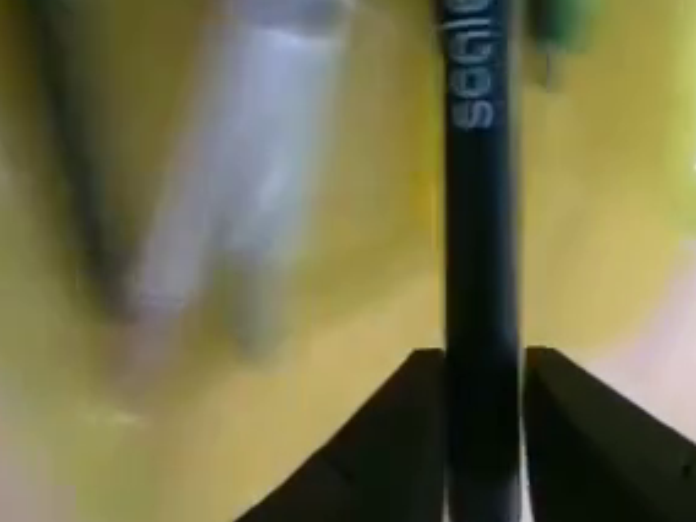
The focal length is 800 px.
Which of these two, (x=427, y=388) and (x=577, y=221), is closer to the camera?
(x=427, y=388)

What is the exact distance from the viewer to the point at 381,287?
0.639 ft

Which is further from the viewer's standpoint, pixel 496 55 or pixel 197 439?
pixel 197 439

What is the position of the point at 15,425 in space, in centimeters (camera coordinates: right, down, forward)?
(-6.5, 3.3, 16.5)

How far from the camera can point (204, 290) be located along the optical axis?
17.0 centimetres

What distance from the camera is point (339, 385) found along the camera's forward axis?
0.204m

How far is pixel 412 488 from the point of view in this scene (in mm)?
67

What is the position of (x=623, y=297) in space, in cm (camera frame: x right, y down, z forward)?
(9.0, 1.2, 25.0)

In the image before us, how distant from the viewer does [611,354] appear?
10.32 inches

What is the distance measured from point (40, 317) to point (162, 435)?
1.72 inches

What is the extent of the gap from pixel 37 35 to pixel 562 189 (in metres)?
0.133

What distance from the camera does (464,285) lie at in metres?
0.097

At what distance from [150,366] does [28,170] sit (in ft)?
0.169

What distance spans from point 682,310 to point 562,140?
0.109 m

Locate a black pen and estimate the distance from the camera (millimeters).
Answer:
[474, 187], 95 millimeters

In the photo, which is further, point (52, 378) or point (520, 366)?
point (52, 378)

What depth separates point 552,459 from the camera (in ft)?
0.291

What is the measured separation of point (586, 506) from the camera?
0.258 ft
